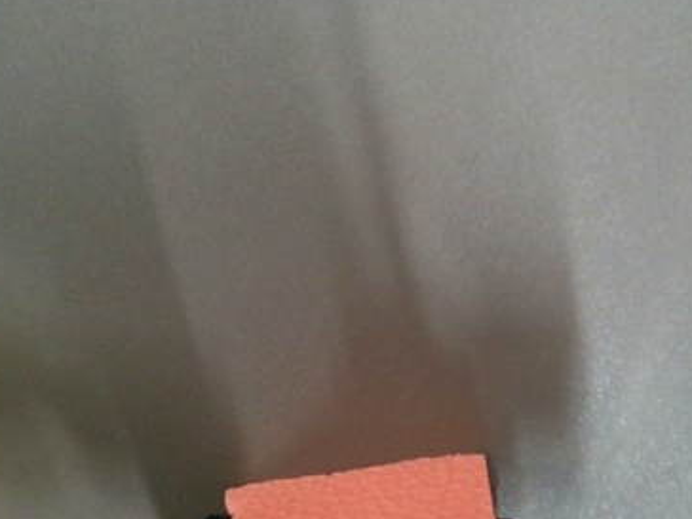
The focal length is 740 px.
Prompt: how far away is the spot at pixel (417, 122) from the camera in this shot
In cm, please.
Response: approx. 14.0 centimetres

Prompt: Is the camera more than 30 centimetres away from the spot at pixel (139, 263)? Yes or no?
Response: no

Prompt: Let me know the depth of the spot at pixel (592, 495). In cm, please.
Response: approx. 15.1 centimetres

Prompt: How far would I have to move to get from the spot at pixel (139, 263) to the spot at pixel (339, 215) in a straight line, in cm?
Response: approx. 4.1 centimetres

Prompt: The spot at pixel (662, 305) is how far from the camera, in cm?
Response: approx. 14.2 centimetres

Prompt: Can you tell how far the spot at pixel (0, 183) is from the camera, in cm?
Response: approx. 15.0 centimetres

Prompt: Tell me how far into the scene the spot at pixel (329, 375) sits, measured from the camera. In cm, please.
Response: approx. 15.1 centimetres

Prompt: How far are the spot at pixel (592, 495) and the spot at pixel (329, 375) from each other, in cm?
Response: approx. 6.2 centimetres

